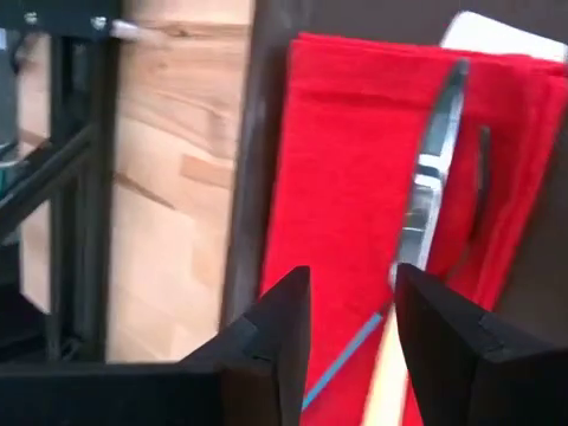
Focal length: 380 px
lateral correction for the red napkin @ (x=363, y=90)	right
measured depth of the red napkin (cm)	17.2
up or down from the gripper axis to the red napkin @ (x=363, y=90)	up
